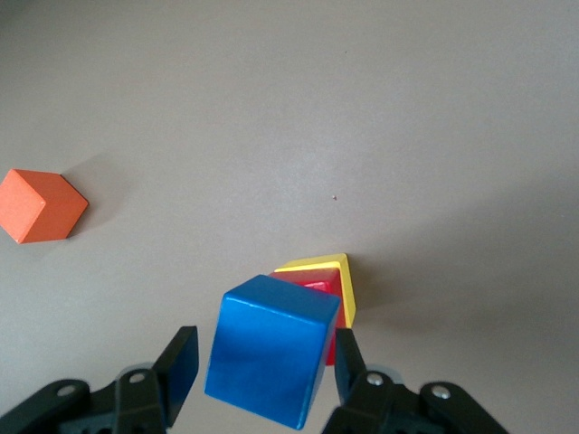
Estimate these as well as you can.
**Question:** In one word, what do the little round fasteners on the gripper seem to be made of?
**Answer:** Metal

**Question:** What's the distance from my viewpoint to point (98, 185)?
**Answer:** 13.7 in

**Question:** Point (232, 273) and the blue cube at (271, 360): which is further from the camera?
**Answer:** point (232, 273)

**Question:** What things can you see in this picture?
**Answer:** There are blue, red, yellow and orange blocks on a plain grey surface, along with two black gripper fingers.

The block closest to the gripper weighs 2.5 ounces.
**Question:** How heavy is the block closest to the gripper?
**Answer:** It weighs 2.5 ounces.

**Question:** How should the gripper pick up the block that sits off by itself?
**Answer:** Grip it gently by opposite sides.

**Question:** What depth does the camera see the red cube at (314, 286) at?
**Answer:** 7.7 in

**Question:** point (109, 69) further from lens than point (405, 411)
**Answer:** yes

